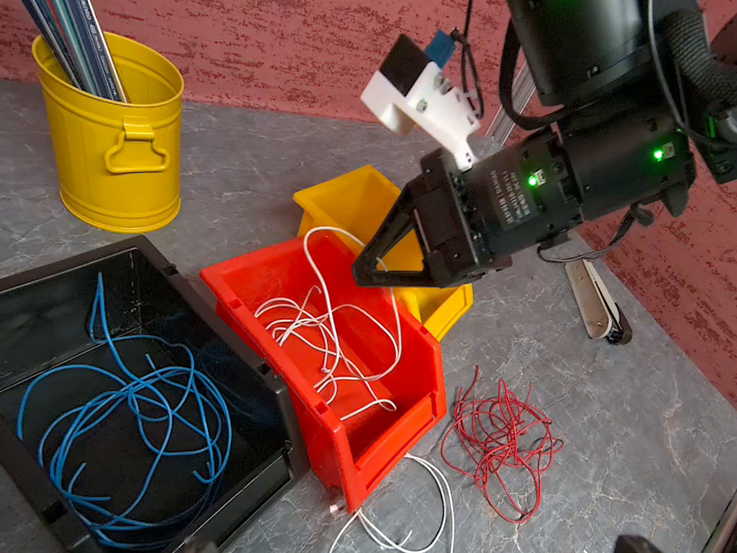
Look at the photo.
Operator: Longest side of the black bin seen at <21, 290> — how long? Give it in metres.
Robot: 0.182
